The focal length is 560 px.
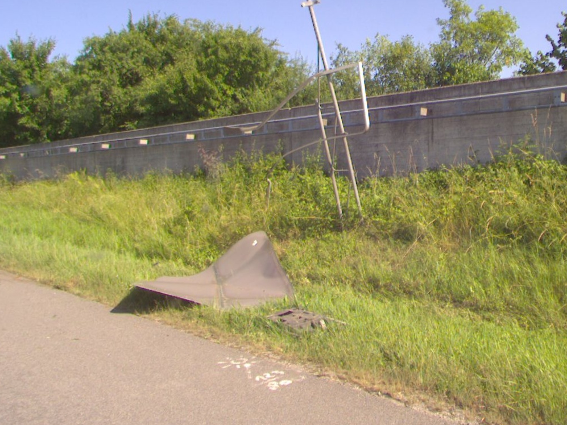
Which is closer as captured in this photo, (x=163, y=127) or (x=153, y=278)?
(x=153, y=278)

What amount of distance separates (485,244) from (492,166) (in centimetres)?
156

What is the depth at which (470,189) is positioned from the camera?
25.9ft

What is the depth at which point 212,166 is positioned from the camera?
13169 mm

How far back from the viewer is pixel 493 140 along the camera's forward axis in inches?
338

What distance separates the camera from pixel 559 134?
7.73 m

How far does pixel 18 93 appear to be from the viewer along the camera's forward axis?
85.9 feet

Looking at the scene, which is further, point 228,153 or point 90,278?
point 228,153

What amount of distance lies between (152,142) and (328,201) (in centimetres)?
876

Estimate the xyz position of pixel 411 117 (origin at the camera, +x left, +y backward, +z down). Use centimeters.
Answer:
(-231, -980, -164)

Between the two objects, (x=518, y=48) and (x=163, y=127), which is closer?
(x=518, y=48)

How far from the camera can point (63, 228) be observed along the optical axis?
15575 millimetres

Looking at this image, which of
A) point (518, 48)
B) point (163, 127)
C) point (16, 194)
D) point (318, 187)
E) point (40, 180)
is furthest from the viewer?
point (40, 180)

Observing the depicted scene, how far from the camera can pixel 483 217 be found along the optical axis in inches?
296

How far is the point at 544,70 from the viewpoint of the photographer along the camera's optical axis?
9.37m

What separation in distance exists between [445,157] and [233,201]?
15.3 ft

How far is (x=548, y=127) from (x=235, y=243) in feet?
19.4

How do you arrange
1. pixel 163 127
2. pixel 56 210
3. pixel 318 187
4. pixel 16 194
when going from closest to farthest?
1. pixel 318 187
2. pixel 163 127
3. pixel 56 210
4. pixel 16 194

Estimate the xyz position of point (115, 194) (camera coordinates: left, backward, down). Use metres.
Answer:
(4.46, -16.08, -0.52)

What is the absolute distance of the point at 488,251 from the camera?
23.1 ft

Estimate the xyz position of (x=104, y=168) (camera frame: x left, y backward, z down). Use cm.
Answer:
(577, -1956, -144)

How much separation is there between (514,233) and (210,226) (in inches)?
240

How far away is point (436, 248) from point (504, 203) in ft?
3.75
